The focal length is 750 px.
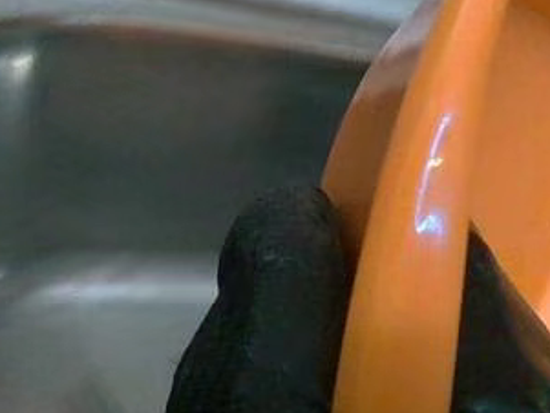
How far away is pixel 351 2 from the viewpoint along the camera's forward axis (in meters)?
0.399

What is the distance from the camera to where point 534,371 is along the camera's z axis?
0.062 meters

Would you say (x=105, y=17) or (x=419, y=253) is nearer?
(x=419, y=253)

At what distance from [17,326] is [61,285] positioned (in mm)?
27

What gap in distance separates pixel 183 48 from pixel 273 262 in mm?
262

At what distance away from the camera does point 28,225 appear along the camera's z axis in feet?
1.066

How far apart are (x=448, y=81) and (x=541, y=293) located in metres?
0.126

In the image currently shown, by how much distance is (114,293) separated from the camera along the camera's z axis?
0.364 metres

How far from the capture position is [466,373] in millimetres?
62

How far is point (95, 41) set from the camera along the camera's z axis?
307 mm

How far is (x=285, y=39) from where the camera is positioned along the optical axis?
0.371 m

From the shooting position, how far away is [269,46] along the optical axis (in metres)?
0.332

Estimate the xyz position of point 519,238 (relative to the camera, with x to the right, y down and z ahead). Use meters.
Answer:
(0.053, 0.007, 0.160)

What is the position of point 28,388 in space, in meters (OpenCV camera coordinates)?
(-0.106, 0.079, 0.326)

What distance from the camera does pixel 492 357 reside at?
6.3 cm

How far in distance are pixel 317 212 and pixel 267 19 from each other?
30.8cm

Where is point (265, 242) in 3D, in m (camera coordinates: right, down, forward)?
(-0.001, 0.004, 0.075)

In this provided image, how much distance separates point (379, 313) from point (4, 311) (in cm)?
30.2
